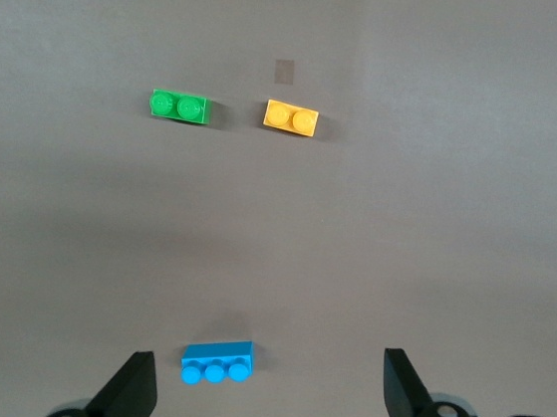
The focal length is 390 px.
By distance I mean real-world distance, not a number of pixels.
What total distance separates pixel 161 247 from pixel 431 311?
39.4 cm

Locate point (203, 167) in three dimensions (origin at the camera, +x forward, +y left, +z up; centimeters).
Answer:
(51.3, 9.8, 5.4)

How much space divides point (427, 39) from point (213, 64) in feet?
0.893

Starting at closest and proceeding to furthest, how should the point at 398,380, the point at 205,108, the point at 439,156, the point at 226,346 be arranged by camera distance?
1. the point at 398,380
2. the point at 205,108
3. the point at 439,156
4. the point at 226,346

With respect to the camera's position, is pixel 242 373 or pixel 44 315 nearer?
pixel 242 373

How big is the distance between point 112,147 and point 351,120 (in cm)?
31.2

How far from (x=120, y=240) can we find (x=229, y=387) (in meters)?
0.269

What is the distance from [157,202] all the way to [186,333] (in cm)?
19.4

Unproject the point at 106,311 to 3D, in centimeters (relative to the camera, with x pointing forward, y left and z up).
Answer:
(55.2, 24.3, -14.5)

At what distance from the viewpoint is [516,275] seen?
53.6cm

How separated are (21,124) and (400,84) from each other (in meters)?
0.487

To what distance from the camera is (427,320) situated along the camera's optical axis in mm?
551

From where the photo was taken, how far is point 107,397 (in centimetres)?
11.9

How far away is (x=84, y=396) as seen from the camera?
1.901ft

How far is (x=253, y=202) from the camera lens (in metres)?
0.521

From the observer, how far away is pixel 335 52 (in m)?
0.484

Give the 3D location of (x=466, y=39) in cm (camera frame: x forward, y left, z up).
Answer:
(47.8, -23.9, 21.5)

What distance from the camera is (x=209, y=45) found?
0.484 meters

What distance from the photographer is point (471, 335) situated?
0.555 meters

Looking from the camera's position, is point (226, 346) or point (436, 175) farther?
point (226, 346)

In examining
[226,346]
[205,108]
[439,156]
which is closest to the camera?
[205,108]

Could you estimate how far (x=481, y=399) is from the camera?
0.575 metres

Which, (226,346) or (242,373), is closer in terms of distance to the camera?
(242,373)
